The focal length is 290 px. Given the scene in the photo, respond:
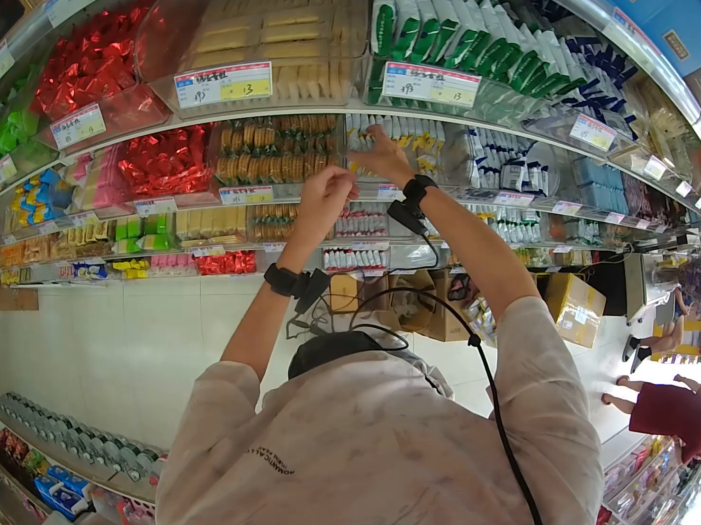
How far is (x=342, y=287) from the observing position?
1.24m

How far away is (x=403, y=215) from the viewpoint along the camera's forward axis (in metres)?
0.47

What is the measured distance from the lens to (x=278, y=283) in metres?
0.40

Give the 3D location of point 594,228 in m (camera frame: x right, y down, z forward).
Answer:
(1.117, -0.171, 0.980)

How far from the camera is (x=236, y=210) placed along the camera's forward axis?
0.82 m

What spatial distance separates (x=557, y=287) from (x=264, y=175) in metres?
1.38

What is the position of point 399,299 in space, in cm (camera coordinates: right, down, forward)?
(23.9, 17.7, 139.1)

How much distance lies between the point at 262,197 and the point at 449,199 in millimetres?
336

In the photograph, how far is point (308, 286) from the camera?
432mm

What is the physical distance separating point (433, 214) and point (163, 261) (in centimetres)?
105.4

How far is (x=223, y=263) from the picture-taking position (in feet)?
3.34

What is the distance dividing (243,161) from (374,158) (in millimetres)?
240

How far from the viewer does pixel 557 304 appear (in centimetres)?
111.8

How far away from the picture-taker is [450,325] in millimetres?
1140

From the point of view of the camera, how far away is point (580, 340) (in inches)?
44.46

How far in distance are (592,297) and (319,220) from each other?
1.53 meters

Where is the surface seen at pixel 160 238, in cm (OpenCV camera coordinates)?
(-56.1, -7.7, 72.9)
